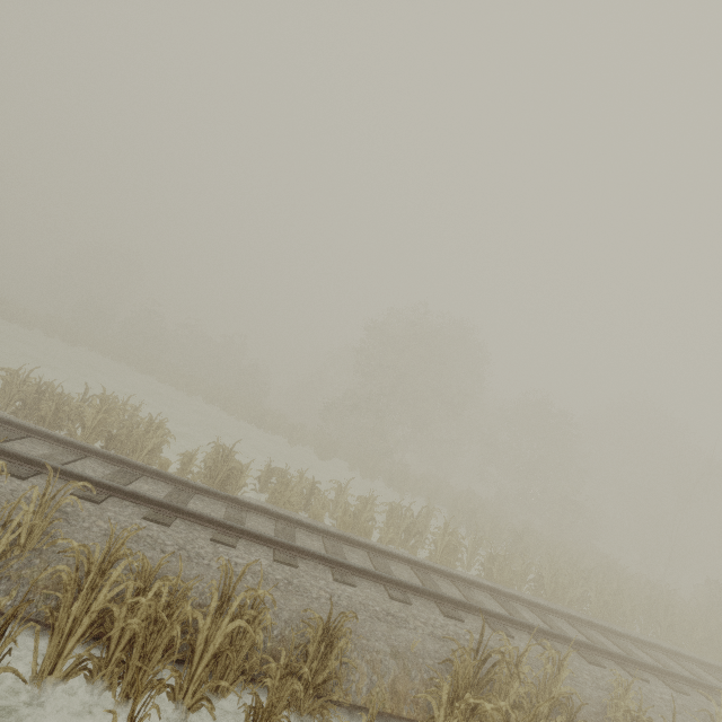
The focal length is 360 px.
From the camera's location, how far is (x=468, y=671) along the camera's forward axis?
434 cm

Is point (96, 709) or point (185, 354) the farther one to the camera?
point (185, 354)

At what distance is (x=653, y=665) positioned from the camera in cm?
877

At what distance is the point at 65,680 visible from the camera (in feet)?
12.5

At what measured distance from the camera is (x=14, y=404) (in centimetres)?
1082

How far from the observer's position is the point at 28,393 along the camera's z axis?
10695mm

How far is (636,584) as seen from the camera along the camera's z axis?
1786 cm

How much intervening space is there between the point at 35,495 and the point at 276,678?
12.7 feet

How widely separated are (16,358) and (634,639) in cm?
3087

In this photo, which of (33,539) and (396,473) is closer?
(33,539)

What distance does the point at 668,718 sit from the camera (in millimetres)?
7289

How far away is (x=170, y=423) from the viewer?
19.8m

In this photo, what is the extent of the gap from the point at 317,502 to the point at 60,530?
26.0 ft

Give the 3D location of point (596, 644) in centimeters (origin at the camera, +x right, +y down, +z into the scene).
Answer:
(557, 672, 855)

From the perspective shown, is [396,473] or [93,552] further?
[396,473]

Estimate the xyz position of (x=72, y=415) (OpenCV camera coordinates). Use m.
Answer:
(-8.83, 1.68, 11.06)

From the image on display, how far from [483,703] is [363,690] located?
81.8 inches

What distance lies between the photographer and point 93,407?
9.66 metres

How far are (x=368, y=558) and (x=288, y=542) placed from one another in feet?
8.23

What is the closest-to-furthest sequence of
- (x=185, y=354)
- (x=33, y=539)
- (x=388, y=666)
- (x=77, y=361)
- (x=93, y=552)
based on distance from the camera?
(x=33, y=539), (x=93, y=552), (x=388, y=666), (x=77, y=361), (x=185, y=354)

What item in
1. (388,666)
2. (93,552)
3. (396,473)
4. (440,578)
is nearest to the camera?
(93,552)
